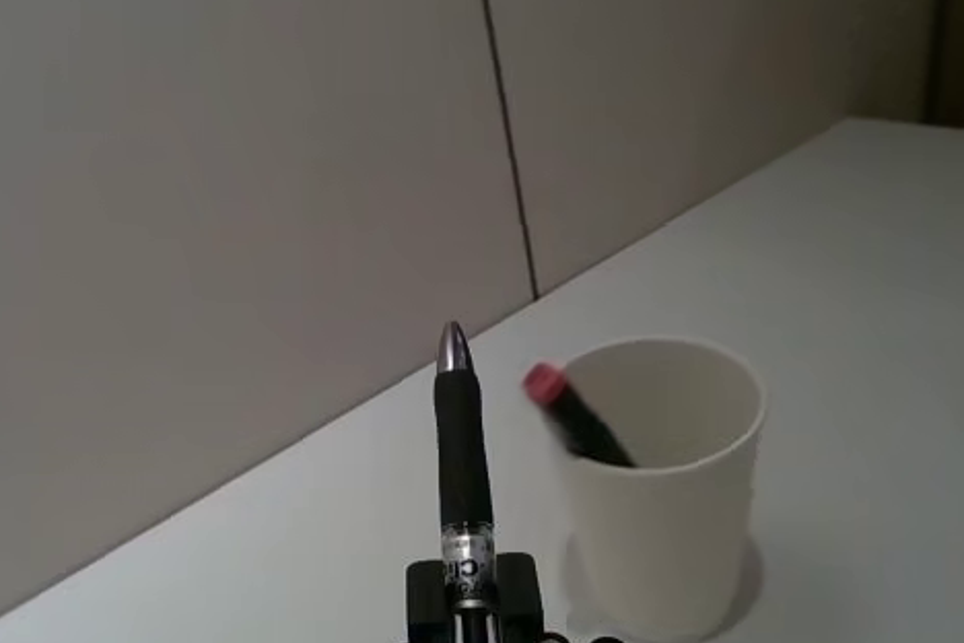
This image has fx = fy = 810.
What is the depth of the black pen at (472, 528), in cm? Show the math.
Actual span ≈ 1.1 cm
Opposite edges: (442, 531), (491, 527)
Span in the image = √((491 - 442)² + (531 - 527)²) = 49 px
Distance = focal length · actual span / span in the image = 810 · 1.1 / 49 = 18.2 cm
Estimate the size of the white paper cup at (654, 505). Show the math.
Actual span ≈ 12.5 cm
Opposite edges: (644, 636), (667, 339)
Span in the image = √((667 - 644)² + (636 - 339)²) = 298 px
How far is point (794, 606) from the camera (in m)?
0.345
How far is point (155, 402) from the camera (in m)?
0.458
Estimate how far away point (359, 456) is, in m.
0.491
